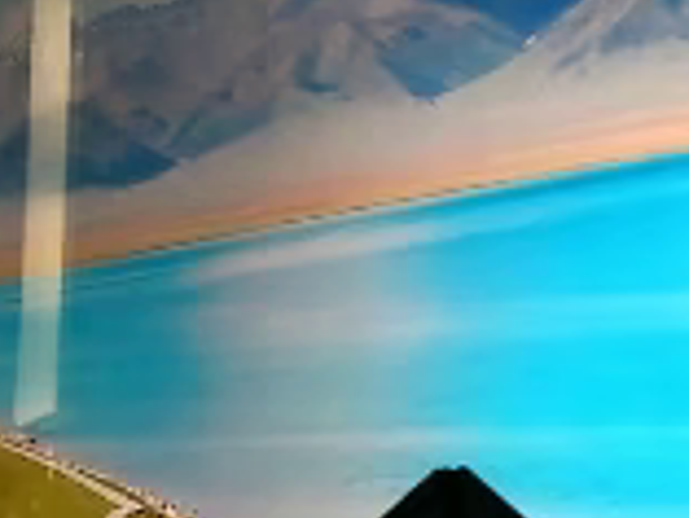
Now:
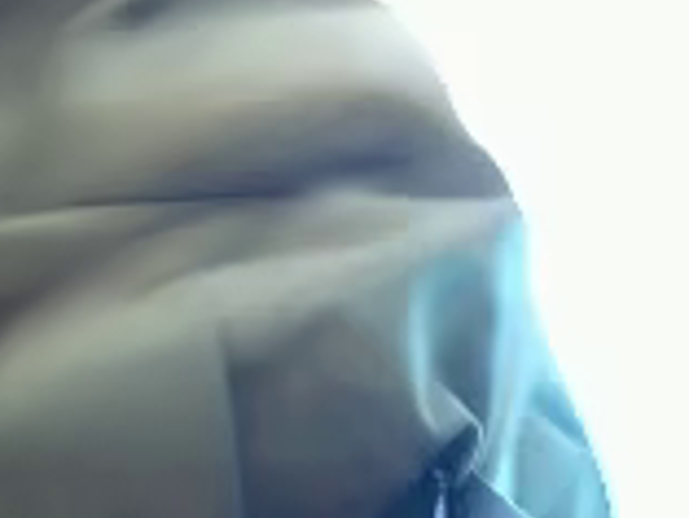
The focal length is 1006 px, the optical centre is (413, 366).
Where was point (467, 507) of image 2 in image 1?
on the gripper
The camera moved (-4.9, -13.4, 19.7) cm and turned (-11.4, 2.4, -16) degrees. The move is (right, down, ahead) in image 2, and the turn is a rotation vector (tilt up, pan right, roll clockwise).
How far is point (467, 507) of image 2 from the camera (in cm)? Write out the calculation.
Match in image 1: it moves with the camera, so can't triangulate
Depth by eye ≈ 14.8 cm
